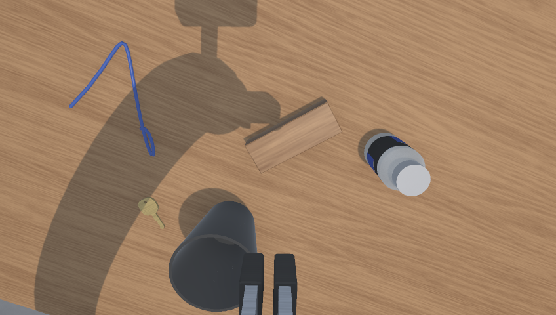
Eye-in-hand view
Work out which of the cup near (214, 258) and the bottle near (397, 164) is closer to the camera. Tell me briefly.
The bottle is the nearer one.
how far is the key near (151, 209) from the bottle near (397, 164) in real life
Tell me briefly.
They're about 292 millimetres apart.
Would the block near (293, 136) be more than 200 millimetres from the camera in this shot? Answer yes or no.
Yes.
